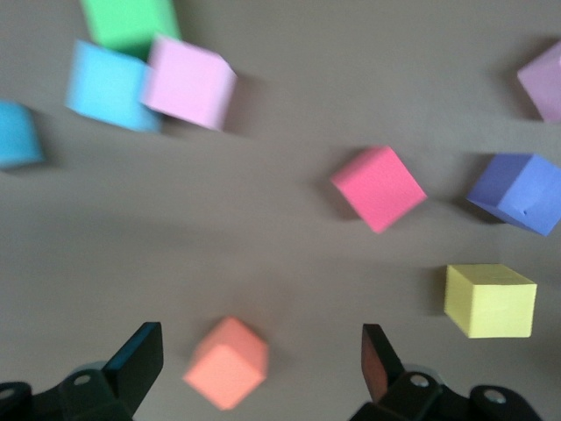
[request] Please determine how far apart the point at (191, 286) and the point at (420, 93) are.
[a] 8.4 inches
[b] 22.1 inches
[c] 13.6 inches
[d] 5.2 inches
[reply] c
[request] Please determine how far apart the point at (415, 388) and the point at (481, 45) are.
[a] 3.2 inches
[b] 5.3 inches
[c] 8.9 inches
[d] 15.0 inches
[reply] d
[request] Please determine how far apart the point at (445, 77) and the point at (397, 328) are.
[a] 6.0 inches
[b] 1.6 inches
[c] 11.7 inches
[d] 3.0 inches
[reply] c
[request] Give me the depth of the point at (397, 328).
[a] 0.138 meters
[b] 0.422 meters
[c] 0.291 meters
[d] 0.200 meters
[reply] b
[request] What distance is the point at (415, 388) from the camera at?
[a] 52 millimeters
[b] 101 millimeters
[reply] b
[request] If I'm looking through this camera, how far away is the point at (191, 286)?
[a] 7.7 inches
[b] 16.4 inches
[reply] b
